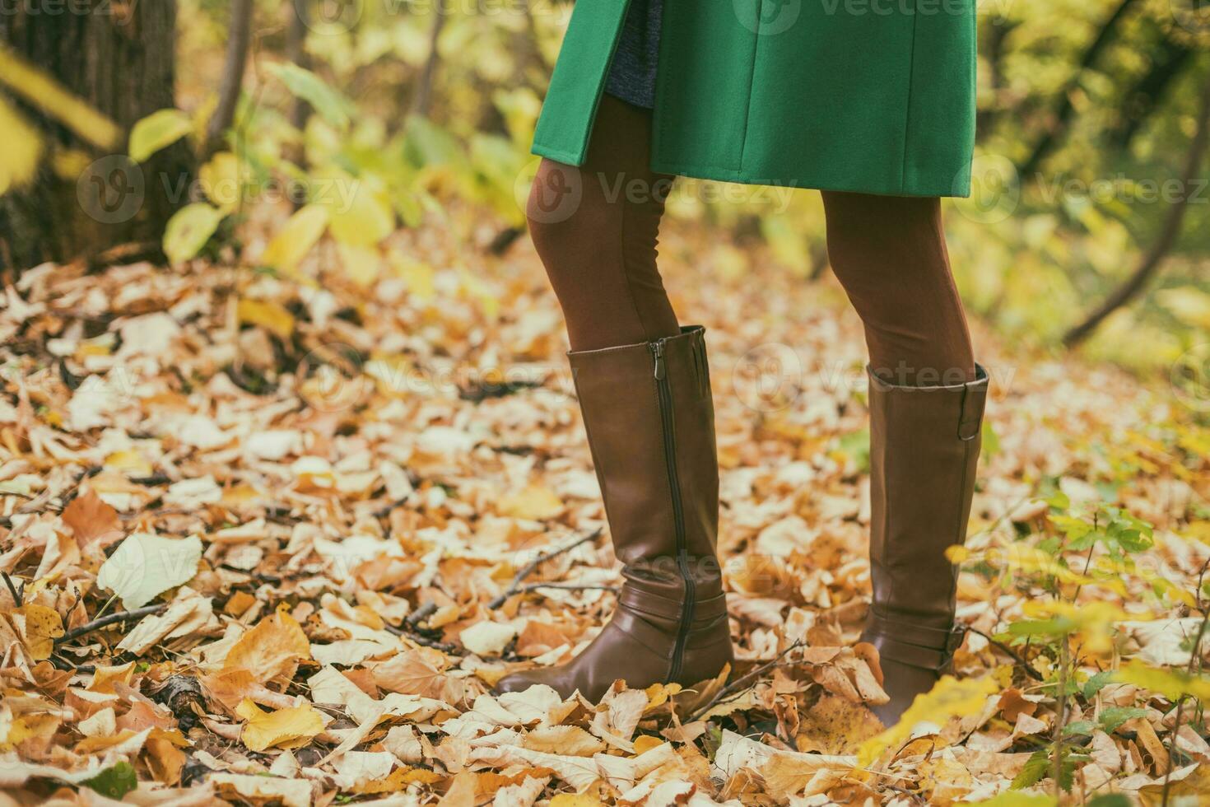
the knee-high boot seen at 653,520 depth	1.22 metres.
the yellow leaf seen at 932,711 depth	0.85 metres.
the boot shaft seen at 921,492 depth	1.22 metres.
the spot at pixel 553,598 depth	1.49 metres.
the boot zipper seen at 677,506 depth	1.23 metres.
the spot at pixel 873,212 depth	1.15 metres.
